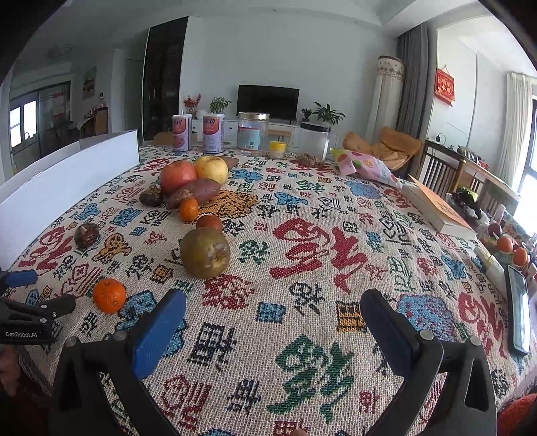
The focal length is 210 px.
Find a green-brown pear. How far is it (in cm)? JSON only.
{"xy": [205, 248], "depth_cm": 16.9}
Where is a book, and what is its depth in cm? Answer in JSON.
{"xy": [436, 207], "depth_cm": 33.5}
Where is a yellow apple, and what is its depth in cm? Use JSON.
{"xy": [211, 168], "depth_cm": 34.0}
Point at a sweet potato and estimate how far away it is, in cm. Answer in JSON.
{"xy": [195, 191], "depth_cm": 28.0}
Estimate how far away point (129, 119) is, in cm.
321.0
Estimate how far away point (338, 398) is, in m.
0.10
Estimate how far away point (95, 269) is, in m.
0.17
